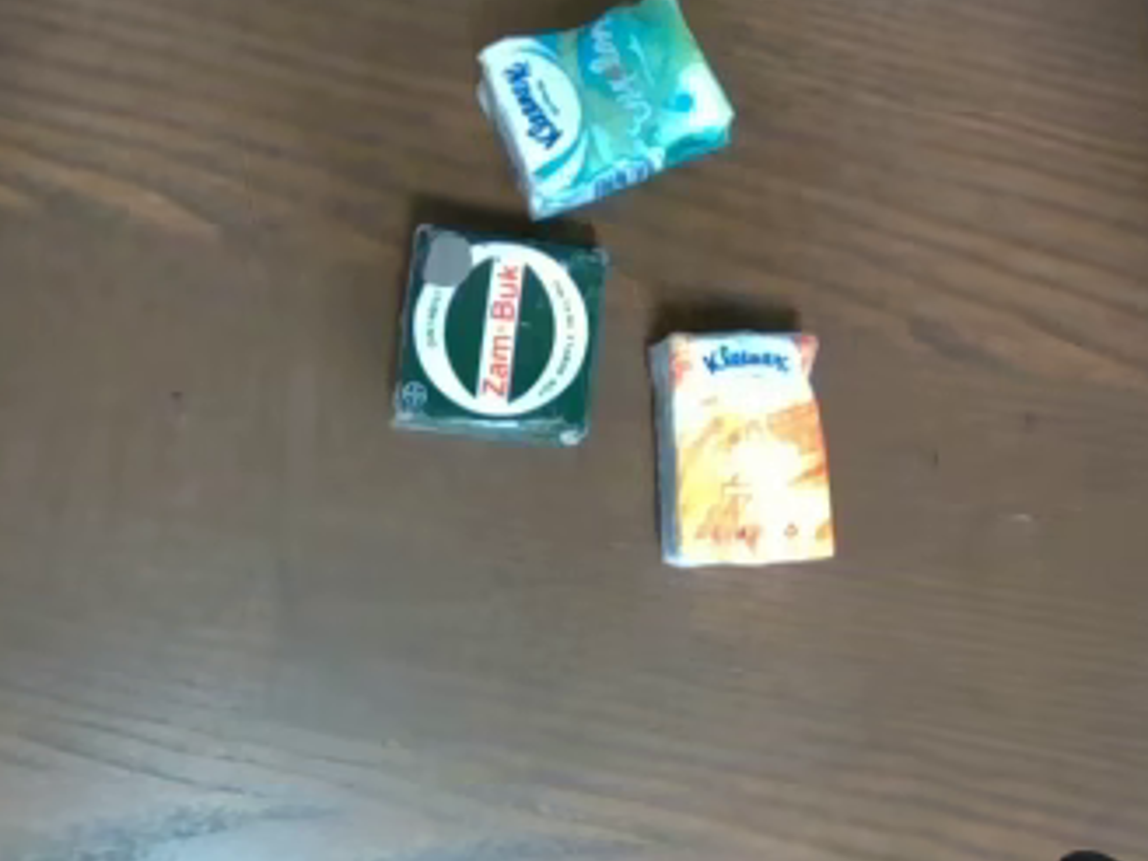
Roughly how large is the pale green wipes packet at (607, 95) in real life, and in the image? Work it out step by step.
Physical size ≈ 7.0 cm
Opposite edges: (503, 138), (705, 57)
Size in the image = √((705 − 503)² + (138 − 57)²) = 218 px
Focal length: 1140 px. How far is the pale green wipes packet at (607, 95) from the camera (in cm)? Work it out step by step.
Depth = focal length × physical size / size in the image = 1140 × 7.0 / 218 = 36.6 cm
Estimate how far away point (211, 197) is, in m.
0.379
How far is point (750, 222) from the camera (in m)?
0.396
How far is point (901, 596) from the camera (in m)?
0.392
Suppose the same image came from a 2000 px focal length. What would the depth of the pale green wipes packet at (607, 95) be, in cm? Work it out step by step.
Depth = focal length × physical size / size in the image = 2000 × 7.0 / 218 = 64.2 cm
